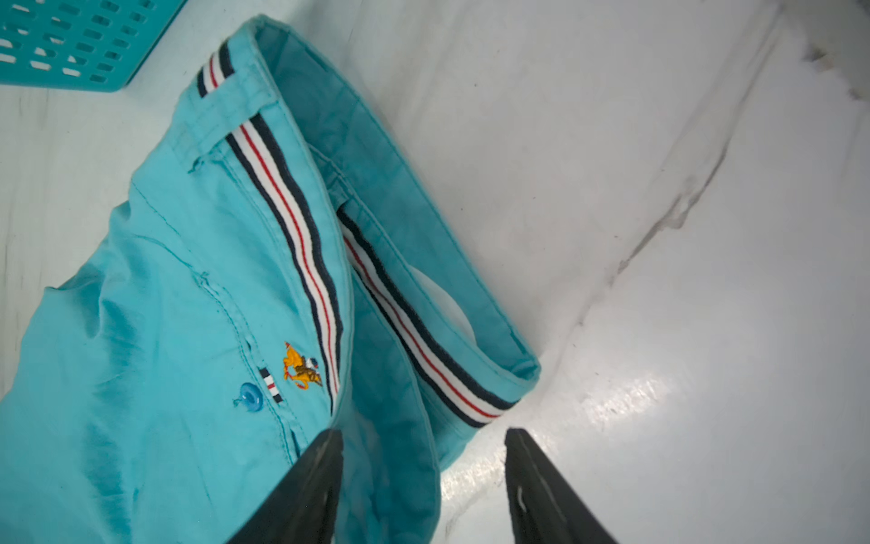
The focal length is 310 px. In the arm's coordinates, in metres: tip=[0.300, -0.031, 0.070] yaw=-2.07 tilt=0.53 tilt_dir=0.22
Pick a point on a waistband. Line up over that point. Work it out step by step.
Waistband: pixel (302, 245)
Spot straight below the gripper: (460, 393)
Offset right in the picture ≈ -0.055 m
Offset up in the picture ≈ 0.058 m
Picture right, in the arm's axes = (cos(yaw), sin(yaw)) = (cos(-2.07), sin(-2.07)) = (-0.479, -0.878)
Picture up, in the arm's axes = (-sin(yaw), cos(yaw)) = (0.878, -0.479)
Move = offset right × picture right + offset up × picture up = -0.055 × (-0.479, -0.878) + 0.058 × (0.878, -0.479) = (0.077, 0.021) m
Goal = tip + move = (0.300, -0.031) + (0.077, 0.021) = (0.377, -0.010) m
Length of the move = √(0.077² + 0.021²) = 0.080 m
Lined up before moving (within 0.02 m)? 0.080 ≥ 0.02, so no
